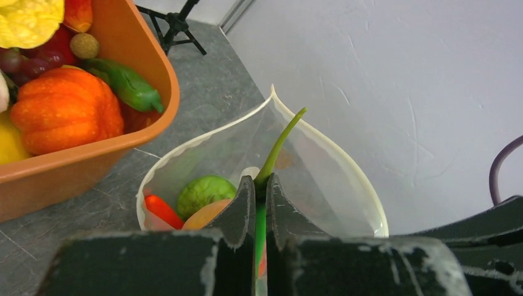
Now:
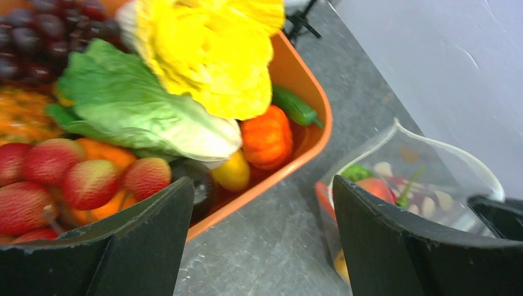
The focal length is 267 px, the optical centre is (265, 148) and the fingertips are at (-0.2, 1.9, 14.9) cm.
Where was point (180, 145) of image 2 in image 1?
out of view
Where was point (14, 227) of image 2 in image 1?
out of view
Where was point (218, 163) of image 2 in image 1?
out of view
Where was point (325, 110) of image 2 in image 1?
[170, 91]
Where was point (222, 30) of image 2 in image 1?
out of view
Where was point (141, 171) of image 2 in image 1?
out of view
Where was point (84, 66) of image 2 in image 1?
out of view
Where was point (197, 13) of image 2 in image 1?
out of view
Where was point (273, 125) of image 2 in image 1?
[77, 93]
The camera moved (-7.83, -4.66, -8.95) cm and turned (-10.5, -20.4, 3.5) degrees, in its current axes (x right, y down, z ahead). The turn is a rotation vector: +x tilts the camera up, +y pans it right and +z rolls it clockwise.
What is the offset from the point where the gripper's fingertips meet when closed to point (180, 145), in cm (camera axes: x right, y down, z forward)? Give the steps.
Match in image 1: out of view, so can't triangulate
Estimated depth ≈ 25.4 cm
Right of the camera = (x − centre x) × depth ÷ focal length = (180 − 265) × 25.4 ÷ 267 = -8.1 cm
Down from the camera = (y − centre y) × depth ÷ focal length = (145 − 148) × 25.4 ÷ 267 = -0.3 cm
Offset = (right, down, depth) − fingertips = (-8.1, -0.3, 25.4) − (-0.2, 1.9, 14.9) = (-7.9, -2.2, 10.5) cm
Between the fingers? no
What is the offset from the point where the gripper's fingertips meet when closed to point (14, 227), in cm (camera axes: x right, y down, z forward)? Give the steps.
Match in image 1: out of view, so can't triangulate
Estimated depth ≈ 17.5 cm
Right of the camera ≈ -16.6 cm
Down from the camera ≈ 5.2 cm
Offset = (right, down, depth) − fingertips = (-16.6, 5.2, 17.5) − (-0.2, 1.9, 14.9) = (-16.4, 3.3, 2.6) cm
Between the fingers? no
